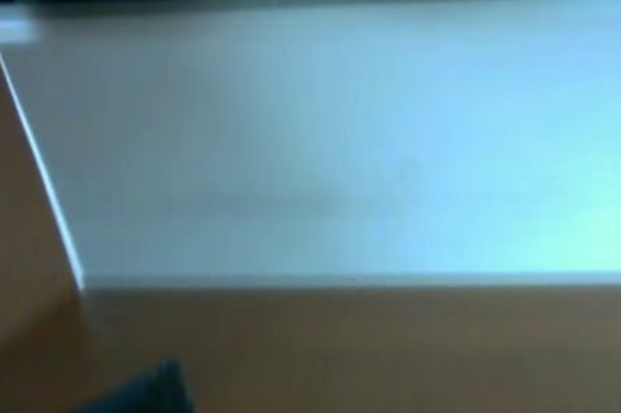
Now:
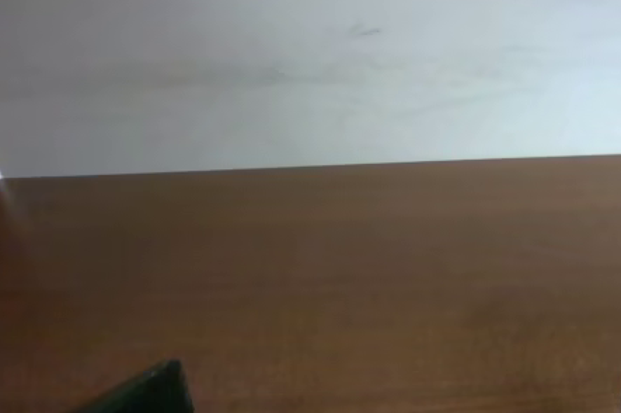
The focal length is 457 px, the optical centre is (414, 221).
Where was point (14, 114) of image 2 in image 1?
[105, 232]
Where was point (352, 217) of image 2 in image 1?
[395, 340]
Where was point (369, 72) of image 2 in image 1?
[412, 202]
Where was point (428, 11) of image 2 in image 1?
[466, 153]
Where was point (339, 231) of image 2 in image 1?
[384, 356]
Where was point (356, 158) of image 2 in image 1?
[398, 275]
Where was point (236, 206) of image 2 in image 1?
[289, 323]
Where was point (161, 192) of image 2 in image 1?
[223, 305]
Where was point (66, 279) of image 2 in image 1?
hidden
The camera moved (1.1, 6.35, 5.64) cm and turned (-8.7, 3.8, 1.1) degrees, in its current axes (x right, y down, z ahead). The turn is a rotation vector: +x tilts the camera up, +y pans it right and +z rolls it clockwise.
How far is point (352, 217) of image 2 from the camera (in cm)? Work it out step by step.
Match in image 1: (395, 340)
Lens distortion: small
With the camera's turn undone = (395, 340) rotated by (8.7, -3.8, -1.1) degrees = (367, 269)
Shift in y = 269 - 217 = 52 px
Pixels from centre = 269 - 221 = 48 px
Depth = (focal length × move down - pixels from centre × move ahead) / shift = (457 × 6.35 - 48 × 5.64) / 52 = (2901.95 - 270.72) / 52 = 2631.23 / 52 = 50.6 cm
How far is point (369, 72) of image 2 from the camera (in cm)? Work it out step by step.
Match in image 1: (412, 202)
Lens distortion: small
With the camera's turn undone = (412, 202) rotated by (8.7, -3.8, -1.1) degrees = (380, 132)
Shift in y = 132 - 72 = 60 px
Pixels from centre = 132 - 221 = -89 px
Depth = (focal length × move down - pixels from centre × move ahead) / shift = (457 × 6.35 - (-89) × 5.64) / 60 = (2901.95 - (-501.96)) / 60 = 3403.91 / 60 = 56.7 cm
